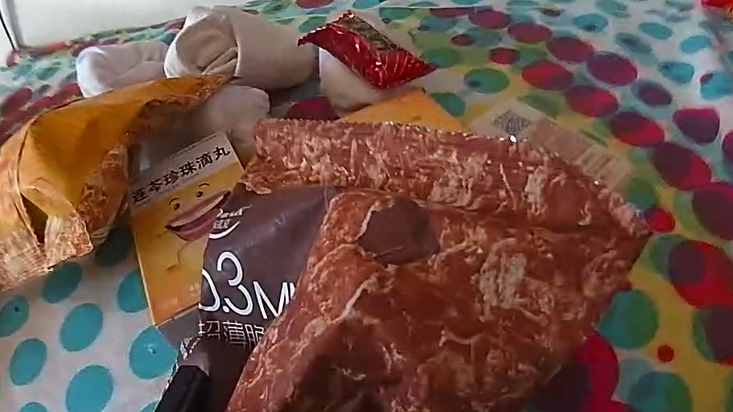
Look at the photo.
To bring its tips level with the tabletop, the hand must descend 27 mm.
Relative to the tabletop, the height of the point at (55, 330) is 0 mm.
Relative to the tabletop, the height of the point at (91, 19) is 21 mm.
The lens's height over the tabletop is 149 mm.
